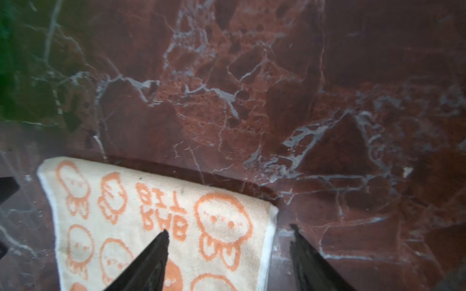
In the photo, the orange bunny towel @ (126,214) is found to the left of the gripper.
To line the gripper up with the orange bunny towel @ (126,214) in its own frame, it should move 0.10 metres to the left and 0.05 metres down.
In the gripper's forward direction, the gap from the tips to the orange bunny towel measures 0.06 metres.
